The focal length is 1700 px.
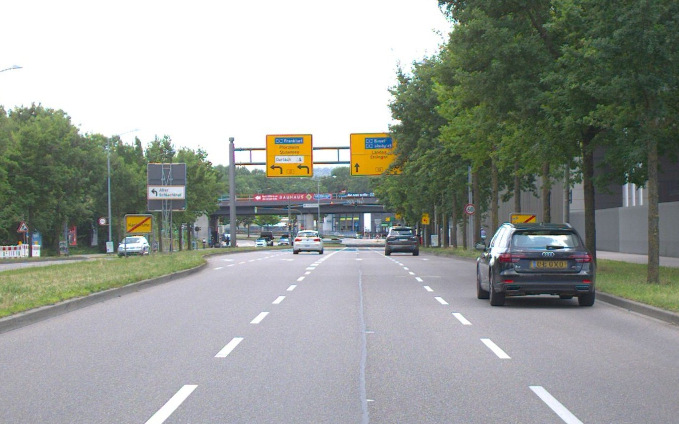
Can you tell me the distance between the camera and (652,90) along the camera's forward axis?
34.8 m

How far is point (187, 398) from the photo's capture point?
13961 mm

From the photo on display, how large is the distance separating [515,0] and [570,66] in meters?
2.11

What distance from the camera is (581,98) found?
134 ft

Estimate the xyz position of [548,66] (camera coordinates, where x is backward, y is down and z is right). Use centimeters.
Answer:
(-4230, -359, 519)

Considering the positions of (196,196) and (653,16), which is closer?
(653,16)

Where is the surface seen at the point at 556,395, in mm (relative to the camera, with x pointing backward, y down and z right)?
(-14324, 1541, 1830)

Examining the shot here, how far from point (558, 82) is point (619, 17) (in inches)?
380

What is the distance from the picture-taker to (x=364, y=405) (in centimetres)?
1358

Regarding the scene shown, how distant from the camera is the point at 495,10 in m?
40.9

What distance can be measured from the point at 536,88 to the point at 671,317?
1681 cm

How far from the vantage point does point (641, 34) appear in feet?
110

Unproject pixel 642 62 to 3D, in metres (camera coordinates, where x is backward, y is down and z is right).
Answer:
(-33.61, -2.94, 5.98)

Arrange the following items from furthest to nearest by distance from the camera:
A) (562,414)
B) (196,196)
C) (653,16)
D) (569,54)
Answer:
1. (196,196)
2. (569,54)
3. (653,16)
4. (562,414)

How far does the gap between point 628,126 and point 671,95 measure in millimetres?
6040

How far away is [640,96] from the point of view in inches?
1371

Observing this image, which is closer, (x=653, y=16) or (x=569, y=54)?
(x=653, y=16)

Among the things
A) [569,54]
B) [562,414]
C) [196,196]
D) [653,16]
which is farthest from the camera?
[196,196]

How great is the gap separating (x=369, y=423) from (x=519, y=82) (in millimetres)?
30886

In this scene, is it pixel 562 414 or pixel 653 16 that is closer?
pixel 562 414

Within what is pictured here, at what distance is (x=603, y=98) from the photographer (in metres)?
40.8

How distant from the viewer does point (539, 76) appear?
42.1 metres

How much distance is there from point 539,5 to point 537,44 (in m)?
1.88
